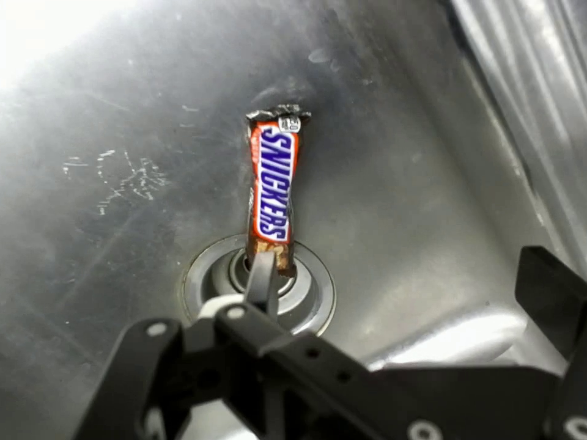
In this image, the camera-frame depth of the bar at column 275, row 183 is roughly 26.3 cm.
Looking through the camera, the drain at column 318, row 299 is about 34.7 cm away.
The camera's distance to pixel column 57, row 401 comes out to 37.3 cm.
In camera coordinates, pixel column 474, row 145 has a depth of 27.7 cm.
